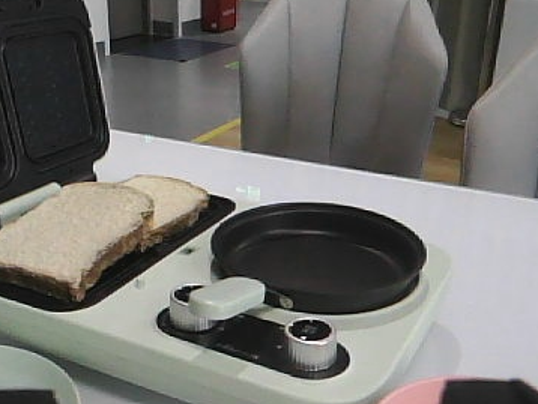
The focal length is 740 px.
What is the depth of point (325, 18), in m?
1.795
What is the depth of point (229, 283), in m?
0.469
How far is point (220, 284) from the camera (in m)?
0.464
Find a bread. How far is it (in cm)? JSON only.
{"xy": [57, 250], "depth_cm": 54.7}
